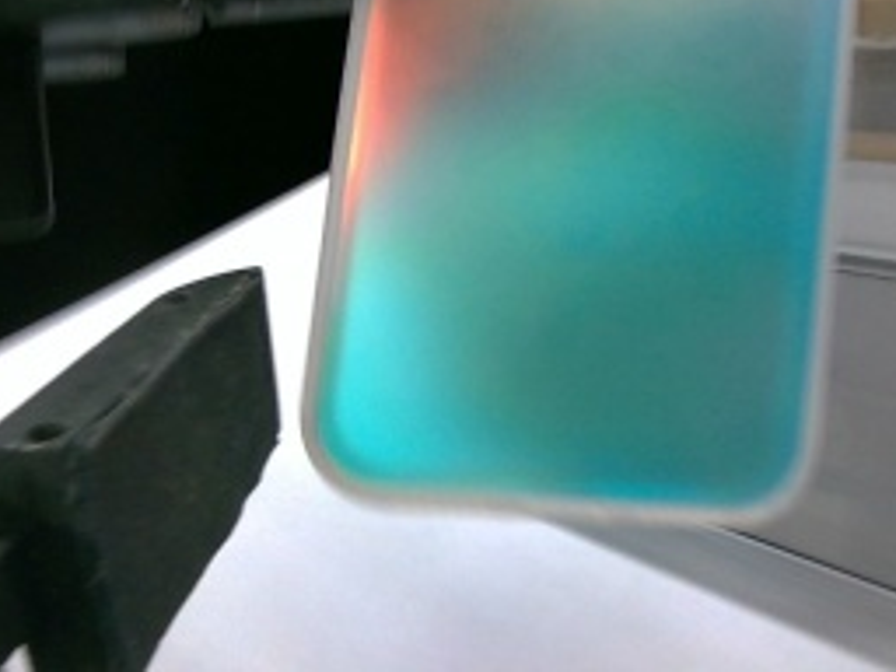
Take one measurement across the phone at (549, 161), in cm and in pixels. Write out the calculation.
Physical size ≈ 5.9 cm
Opposite edges: (336, 143), (831, 185)
Apparent size = √((831 - 336)² + (185 - 143)²) = 497 px
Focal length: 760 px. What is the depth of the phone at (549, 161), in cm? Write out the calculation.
Depth = focal length · physical size / apparent size = 760 · 5.9 / 497 = 9.0 cm
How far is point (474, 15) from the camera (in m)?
0.09
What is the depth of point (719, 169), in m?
0.09
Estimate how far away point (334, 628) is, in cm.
22.3
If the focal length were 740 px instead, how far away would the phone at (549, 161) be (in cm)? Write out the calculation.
Depth = focal length · physical size / apparent size = 740 · 5.9 / 497 = 8.8 cm
